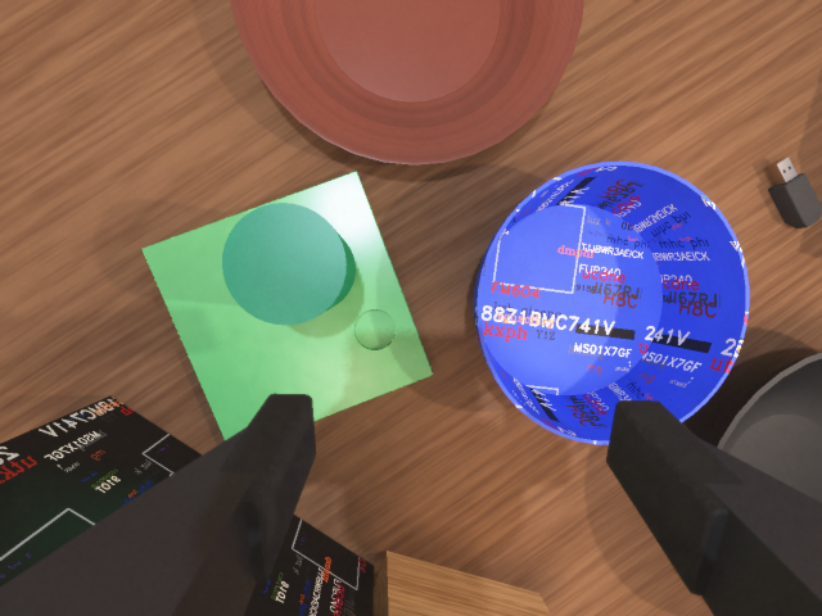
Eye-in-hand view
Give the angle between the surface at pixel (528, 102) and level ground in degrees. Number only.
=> 27
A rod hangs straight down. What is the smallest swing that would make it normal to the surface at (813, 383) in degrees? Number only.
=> 38
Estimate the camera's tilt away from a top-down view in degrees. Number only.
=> 6
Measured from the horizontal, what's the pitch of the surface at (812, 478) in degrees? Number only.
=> 0
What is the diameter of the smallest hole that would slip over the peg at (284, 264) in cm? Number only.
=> 4.4
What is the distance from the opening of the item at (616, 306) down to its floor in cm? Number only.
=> 4.3
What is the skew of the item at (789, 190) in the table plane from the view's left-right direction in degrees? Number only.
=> 58
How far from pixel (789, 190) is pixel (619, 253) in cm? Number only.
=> 10.1
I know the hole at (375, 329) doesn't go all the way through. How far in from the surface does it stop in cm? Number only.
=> 0.4
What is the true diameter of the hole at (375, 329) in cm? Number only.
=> 2.2
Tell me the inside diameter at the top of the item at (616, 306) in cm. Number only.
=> 12.2
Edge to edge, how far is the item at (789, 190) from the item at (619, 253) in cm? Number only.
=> 7.7
